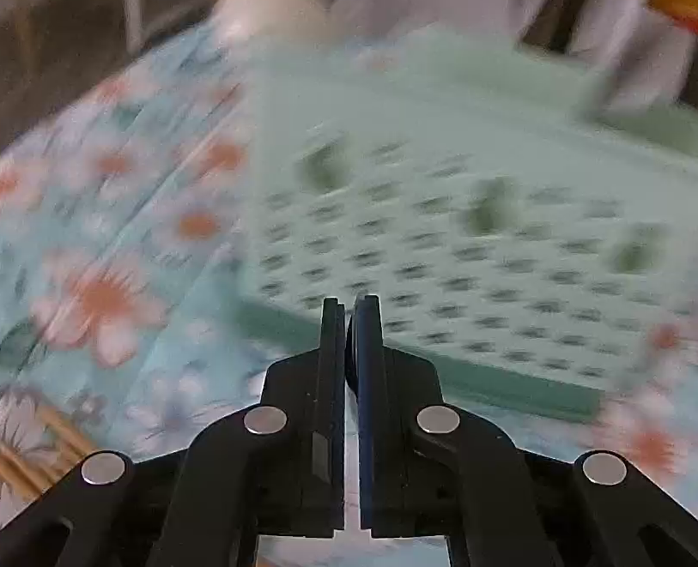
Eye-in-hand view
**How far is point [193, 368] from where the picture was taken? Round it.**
~0.21 m

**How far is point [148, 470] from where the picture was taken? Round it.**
~0.08 m

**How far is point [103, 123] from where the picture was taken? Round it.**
~0.29 m

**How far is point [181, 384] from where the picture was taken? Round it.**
~0.21 m

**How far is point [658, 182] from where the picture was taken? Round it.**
~0.14 m

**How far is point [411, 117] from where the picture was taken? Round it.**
~0.15 m

